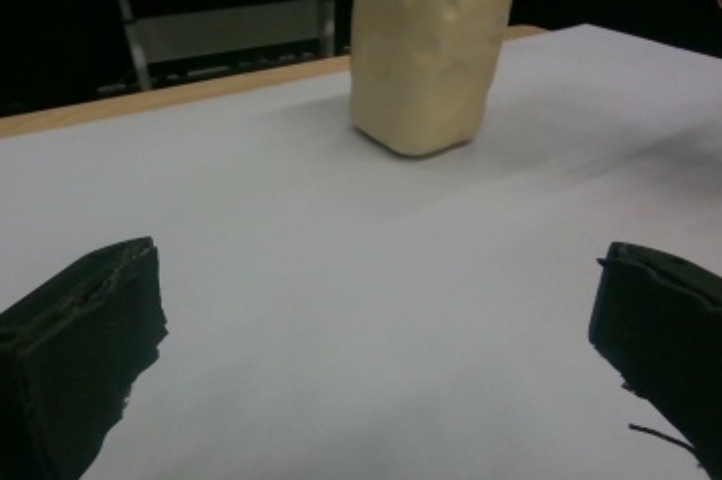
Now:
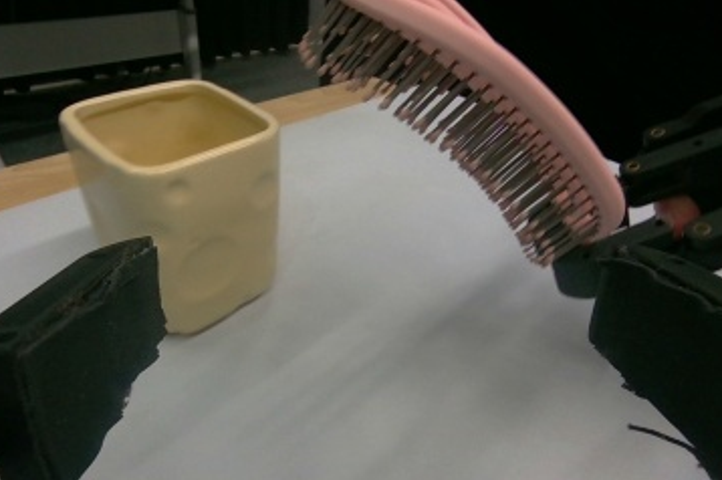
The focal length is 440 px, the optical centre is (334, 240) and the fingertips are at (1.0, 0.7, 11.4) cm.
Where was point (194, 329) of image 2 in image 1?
[423, 152]
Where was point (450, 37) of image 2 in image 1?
out of view
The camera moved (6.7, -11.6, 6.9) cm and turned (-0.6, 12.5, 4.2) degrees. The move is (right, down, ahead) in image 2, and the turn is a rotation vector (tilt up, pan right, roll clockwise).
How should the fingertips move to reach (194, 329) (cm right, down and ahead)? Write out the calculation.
Same point in image 1: (423, 152)
Lens distortion: small
Without the rotation = (423, 152) rotated by (0.6, -12.5, -4.2) degrees = (319, 146)
Shift in y = 146 - 329 = -183 px
Pixels from centre = 146 - 240 = -94 px
Depth = (focal length * move down - pixels from centre * move ahead) / shift = (440 * (-11.6) - (-94) * 6.9) / (-183) = (-5104 - (-648.6)) / (-183) = -4455.4 / (-183) = 24.3 cm
Right of the camera = (x - centre x) * depth / focal length = (194 - 334) * 24.3 / 440 = -7.7 cm
Down from the camera = (y - centre y) * depth / focal length = (329 - 240) * 24.3 / 440 = 4.9 cm
Offset = (right, down, depth) - fingertips = (-7.7, 4.9, 24.3) - (1.0, 0.7, 11.4) = (-8.7, 4.2, 12.9) cm
Between the fingers? no
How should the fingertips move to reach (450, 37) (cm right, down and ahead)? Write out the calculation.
Same point in image 1: out of view, so can't triangulate
Depth: about 10.5 cm
Right of the camera = (x - centre x) * depth / focal length = (450 - 334) * 10.5 / 440 = 2.8 cm
Down from the camera = (y - centre y) * depth / focal length = (37 - 240) * 10.5 / 440 = -4.8 cm
Offset = (right, down, depth) - fingertips = (2.8, -4.8, 10.5) - (1.0, 0.7, 11.4) = (1.8, -5.5, -0.9) cm
Between the fingers? no
